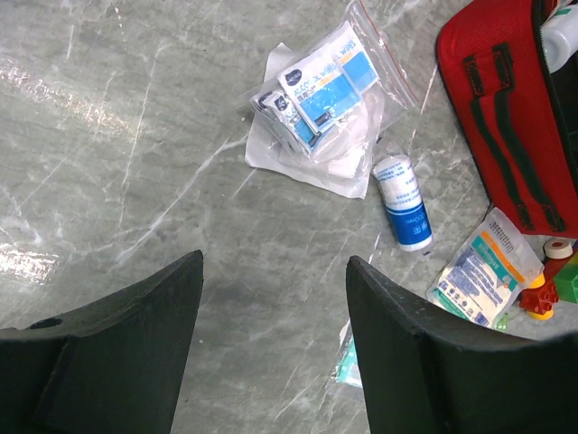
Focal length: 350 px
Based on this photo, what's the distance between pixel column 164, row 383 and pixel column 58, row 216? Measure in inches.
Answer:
approx. 6.2 in
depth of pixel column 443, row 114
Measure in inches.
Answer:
approx. 13.8 in
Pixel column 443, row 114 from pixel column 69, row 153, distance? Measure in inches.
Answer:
approx. 12.8 in
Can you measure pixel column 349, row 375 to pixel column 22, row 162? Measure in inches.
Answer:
approx. 11.7 in
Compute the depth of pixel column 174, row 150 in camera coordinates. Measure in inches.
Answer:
approx. 9.4 in
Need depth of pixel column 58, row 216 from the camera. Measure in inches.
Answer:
approx. 8.4 in
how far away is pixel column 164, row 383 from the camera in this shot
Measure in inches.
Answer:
approx. 4.2 in
